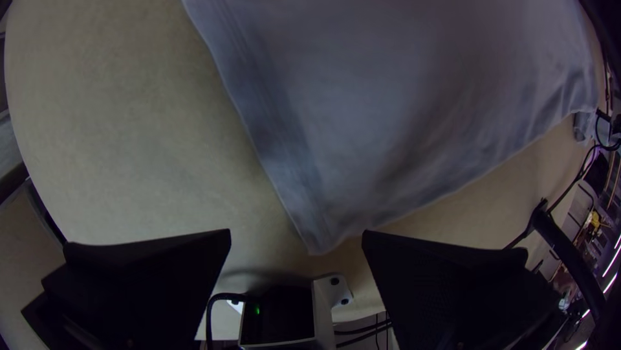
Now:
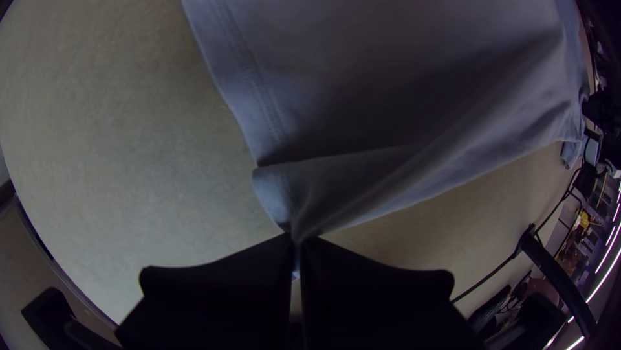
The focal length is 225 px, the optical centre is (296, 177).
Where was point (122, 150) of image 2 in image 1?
[113, 91]
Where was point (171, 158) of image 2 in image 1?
[153, 92]
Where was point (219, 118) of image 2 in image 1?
[195, 51]
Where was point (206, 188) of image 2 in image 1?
[181, 118]
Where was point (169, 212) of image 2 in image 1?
[149, 148]
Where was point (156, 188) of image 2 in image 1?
[138, 124]
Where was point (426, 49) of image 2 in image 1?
out of view
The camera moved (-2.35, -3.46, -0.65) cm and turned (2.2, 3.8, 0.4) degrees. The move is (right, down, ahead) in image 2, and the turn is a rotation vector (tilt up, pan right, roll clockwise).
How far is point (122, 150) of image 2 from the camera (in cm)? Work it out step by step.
Match in image 1: (113, 91)
Lens distortion: too large to triangulate
Depth ≈ 10.1 cm
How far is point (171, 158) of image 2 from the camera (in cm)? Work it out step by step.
Match in image 1: (153, 92)
Lens distortion: too large to triangulate
Depth ≈ 10.6 cm
